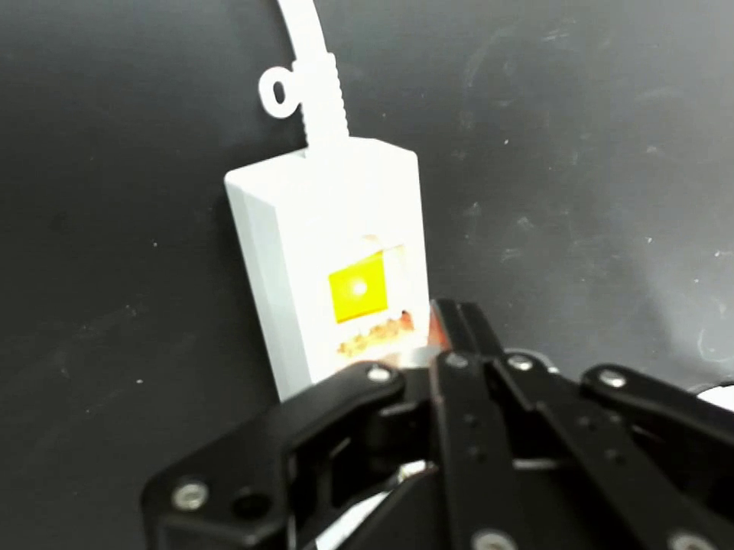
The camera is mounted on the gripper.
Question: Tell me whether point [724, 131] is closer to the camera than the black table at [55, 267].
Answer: no

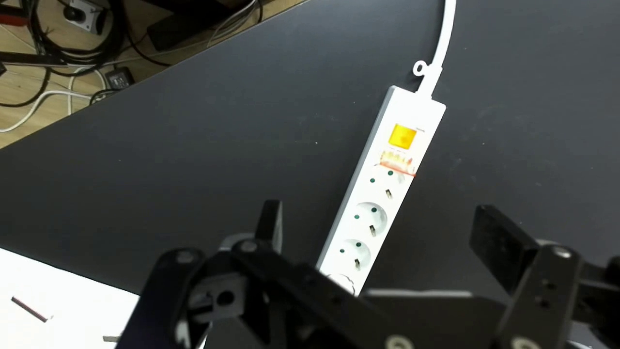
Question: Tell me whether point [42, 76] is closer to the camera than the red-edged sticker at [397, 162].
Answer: no

